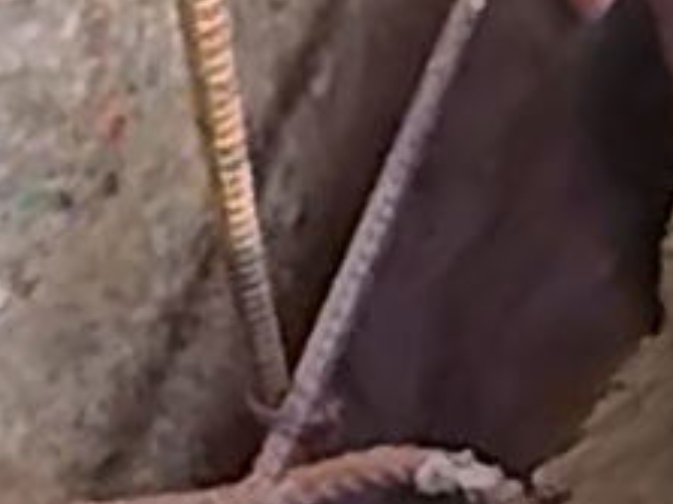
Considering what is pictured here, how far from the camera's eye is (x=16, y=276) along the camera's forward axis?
608 millimetres

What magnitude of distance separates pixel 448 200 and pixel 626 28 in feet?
1.00

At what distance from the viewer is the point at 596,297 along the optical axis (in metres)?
0.87

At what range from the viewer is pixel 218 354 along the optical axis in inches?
31.07

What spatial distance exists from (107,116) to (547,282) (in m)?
0.30

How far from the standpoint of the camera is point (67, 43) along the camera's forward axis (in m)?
0.59

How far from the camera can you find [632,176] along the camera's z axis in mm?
615

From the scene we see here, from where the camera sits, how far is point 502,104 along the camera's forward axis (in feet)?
2.90

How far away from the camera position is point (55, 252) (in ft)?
2.06

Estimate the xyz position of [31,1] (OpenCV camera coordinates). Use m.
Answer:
(-0.084, -0.070, 0.562)

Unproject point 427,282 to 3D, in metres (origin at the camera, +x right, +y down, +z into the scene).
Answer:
(0.041, 0.014, 0.900)

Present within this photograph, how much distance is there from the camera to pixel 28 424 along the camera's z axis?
64.7 cm

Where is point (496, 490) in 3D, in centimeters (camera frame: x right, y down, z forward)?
(3.9, 5.8, 48.0)

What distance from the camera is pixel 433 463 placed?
483 mm
